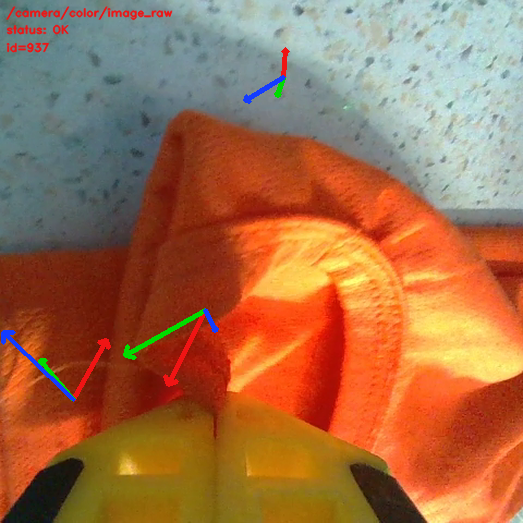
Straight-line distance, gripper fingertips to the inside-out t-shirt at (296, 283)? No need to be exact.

3 centimeters.

